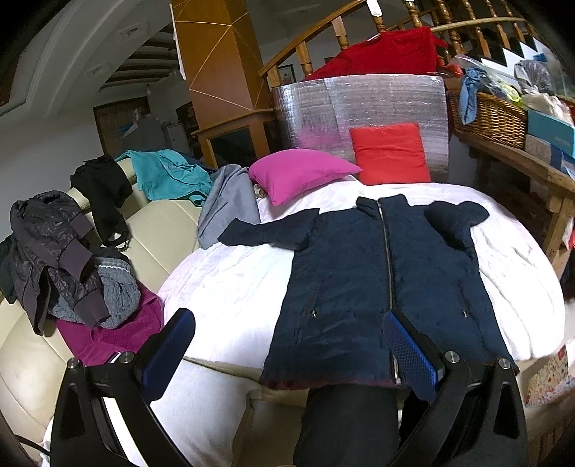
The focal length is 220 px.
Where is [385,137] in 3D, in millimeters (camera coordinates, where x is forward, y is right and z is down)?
(1016, 539, -599)

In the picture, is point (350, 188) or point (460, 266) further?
point (350, 188)

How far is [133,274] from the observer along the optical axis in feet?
1.821

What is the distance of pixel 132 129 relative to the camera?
3.048 m

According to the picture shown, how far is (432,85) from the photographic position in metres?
0.770

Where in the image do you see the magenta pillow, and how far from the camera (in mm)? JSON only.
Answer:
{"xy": [298, 176], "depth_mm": 803}

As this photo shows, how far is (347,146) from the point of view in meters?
1.189

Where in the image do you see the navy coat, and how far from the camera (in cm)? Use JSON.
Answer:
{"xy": [377, 284], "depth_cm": 43.8}

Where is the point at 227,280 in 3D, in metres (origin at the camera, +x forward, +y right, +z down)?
(0.594, -0.167, 0.094)

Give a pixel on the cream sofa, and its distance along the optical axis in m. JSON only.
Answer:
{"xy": [158, 230], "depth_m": 0.697}

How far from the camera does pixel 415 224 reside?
0.576 m

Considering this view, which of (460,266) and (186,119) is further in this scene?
(186,119)

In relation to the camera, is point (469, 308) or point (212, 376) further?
point (212, 376)

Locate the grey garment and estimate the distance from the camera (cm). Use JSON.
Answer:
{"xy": [226, 201], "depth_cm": 88.9}

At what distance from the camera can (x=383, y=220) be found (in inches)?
24.92

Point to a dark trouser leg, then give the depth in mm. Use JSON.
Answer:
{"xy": [345, 424], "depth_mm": 216}

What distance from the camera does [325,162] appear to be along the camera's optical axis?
84.3 cm

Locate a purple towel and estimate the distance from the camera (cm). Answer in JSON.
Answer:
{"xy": [108, 331], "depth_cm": 42.8}

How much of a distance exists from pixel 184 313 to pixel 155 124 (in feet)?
15.724

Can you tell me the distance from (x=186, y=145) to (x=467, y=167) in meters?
4.940

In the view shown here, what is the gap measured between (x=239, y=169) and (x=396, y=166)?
0.780m

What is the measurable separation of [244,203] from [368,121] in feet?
2.813

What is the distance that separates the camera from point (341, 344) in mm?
321
